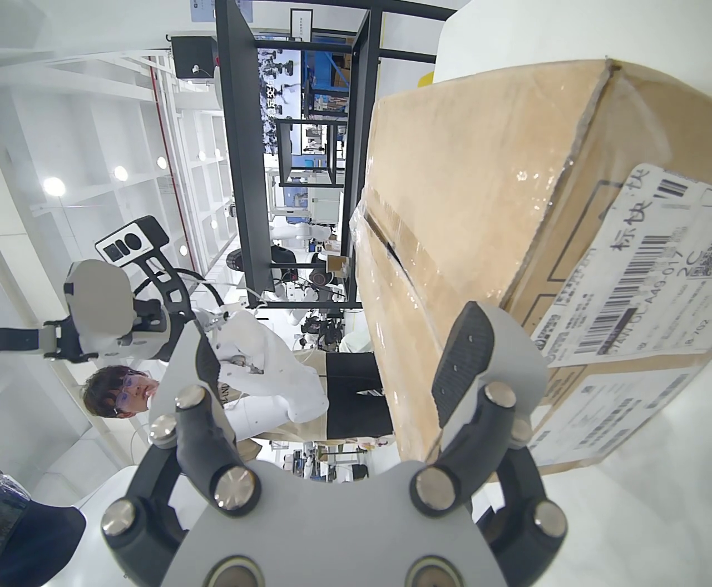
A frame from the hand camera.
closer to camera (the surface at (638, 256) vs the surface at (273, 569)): the surface at (273, 569)
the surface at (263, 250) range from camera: 0.914 m
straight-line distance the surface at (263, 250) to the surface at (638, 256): 0.926 m
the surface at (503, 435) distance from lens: 0.068 m
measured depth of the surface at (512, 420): 0.071 m
